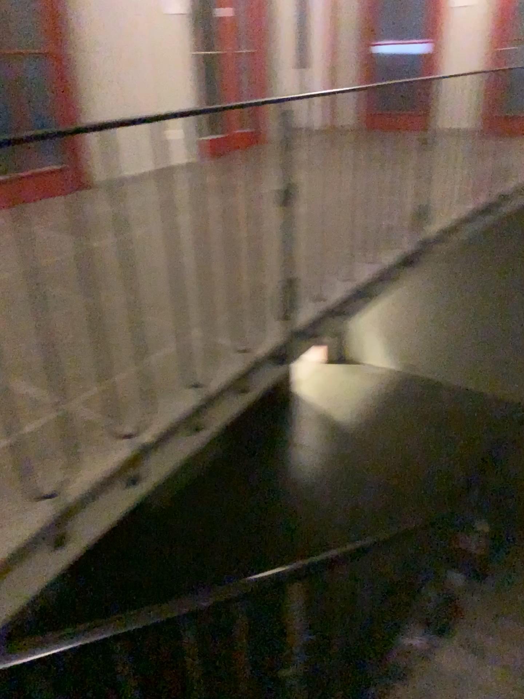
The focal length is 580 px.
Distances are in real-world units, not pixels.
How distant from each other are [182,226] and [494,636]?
313 centimetres

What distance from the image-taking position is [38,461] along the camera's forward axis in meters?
1.65

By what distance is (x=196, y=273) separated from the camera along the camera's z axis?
10.2ft

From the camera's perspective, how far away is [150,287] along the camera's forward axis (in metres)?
2.95

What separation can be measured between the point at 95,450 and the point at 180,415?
283mm

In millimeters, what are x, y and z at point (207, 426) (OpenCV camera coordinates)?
(-169, 265, 1827)

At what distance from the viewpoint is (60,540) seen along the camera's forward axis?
1.60m

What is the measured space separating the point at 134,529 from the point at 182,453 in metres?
0.26

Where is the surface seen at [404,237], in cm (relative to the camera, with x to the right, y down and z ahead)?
(91, -66, 368)

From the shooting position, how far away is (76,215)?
14.7 feet

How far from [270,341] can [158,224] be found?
2020 millimetres

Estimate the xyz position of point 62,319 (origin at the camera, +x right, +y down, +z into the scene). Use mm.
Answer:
(-895, -101, 2615)

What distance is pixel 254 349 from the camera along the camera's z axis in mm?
2330

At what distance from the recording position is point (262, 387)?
6.65 feet

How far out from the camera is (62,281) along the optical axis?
122 inches

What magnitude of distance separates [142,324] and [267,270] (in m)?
0.88

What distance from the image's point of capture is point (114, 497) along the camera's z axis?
1.59 metres
